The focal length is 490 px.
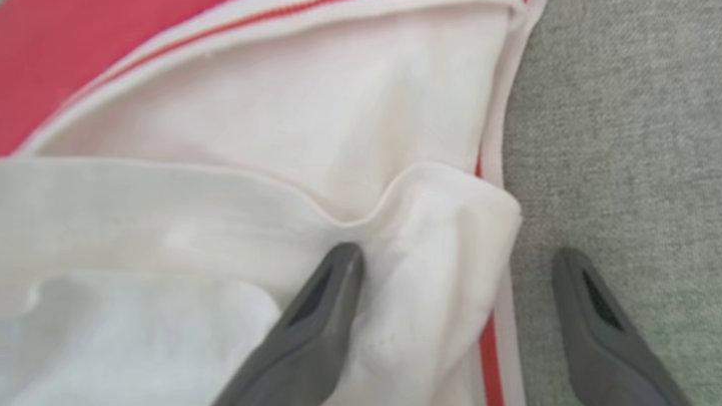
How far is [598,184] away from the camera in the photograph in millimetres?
91

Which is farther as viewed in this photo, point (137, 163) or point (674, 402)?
point (137, 163)

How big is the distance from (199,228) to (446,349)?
0.057 metres

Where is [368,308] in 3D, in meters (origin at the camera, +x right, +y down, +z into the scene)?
(0.001, 0.019, 0.094)

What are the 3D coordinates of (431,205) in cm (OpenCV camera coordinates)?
(1.3, 0.0, 9.1)

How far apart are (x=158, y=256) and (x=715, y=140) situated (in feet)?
0.378

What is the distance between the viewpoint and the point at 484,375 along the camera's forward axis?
90mm

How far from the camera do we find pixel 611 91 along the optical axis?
0.094 meters

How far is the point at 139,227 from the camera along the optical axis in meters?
0.112

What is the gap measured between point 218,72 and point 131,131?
0.88 inches

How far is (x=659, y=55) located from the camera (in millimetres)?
92

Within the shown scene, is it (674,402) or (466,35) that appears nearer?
(674,402)

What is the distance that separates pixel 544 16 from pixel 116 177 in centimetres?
9.6

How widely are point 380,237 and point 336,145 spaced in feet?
0.065

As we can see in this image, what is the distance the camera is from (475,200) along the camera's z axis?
0.087 metres

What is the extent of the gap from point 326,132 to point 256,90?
0.018 meters

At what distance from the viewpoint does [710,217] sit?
83mm

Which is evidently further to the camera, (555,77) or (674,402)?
(555,77)

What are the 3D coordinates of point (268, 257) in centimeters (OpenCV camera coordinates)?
(-1.8, 1.1, 10.6)

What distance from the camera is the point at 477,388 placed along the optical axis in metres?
0.090

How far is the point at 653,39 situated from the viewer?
0.094 metres
